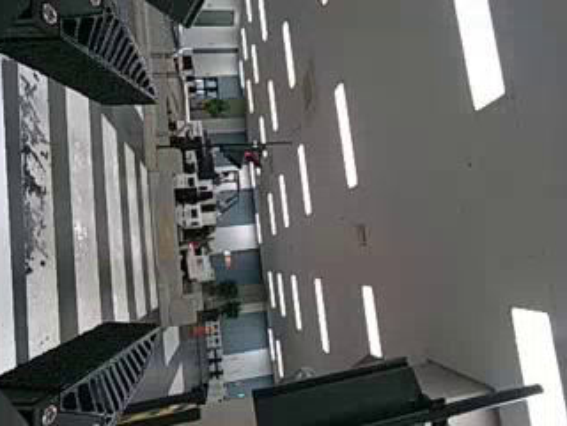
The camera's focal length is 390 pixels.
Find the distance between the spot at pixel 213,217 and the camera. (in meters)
10.05 metres
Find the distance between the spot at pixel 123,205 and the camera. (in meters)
4.61 metres
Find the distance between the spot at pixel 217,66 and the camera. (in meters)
12.66 metres
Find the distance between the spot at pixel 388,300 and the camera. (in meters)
3.86 metres
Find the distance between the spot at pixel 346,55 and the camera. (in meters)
4.42 metres
